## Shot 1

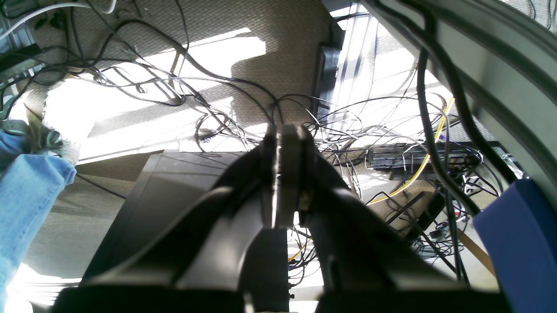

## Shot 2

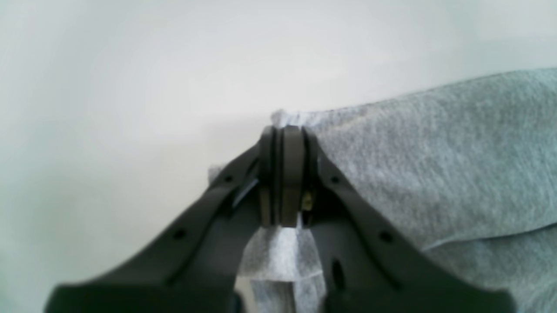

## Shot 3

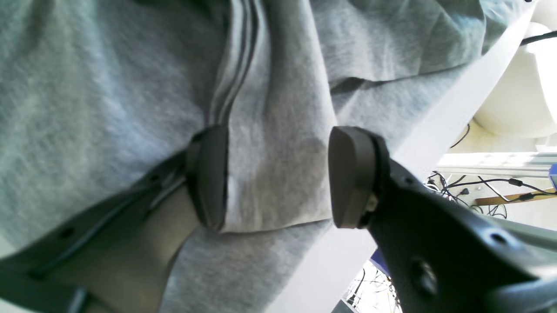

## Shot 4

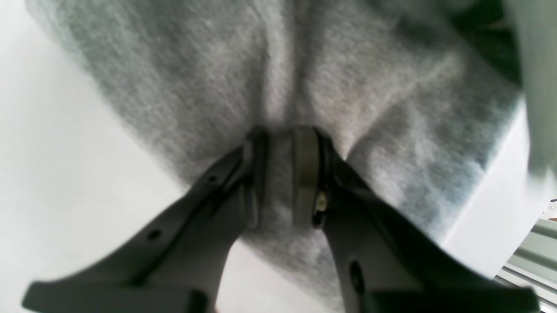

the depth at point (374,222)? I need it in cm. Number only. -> 6.6
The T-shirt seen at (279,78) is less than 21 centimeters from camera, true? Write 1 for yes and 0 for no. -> 1
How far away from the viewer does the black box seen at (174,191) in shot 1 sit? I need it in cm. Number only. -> 70.5
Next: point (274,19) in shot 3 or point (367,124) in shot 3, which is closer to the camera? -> point (274,19) in shot 3
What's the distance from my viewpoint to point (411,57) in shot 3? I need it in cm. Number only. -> 17.2
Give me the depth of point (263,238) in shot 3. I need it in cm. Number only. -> 12.6
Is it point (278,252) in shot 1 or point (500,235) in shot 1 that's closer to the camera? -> point (500,235) in shot 1
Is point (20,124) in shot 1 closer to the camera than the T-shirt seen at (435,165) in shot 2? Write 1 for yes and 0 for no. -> 0
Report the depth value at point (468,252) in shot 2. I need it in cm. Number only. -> 11.9
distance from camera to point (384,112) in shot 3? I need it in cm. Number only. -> 16.9
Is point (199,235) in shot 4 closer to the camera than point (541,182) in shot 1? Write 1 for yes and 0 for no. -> 1
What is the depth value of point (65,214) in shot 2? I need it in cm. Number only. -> 14.4
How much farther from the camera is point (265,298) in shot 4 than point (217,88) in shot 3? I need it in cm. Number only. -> 2.7
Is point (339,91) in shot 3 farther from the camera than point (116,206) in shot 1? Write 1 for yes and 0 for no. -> 0
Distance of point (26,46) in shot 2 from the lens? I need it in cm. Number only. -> 14.1
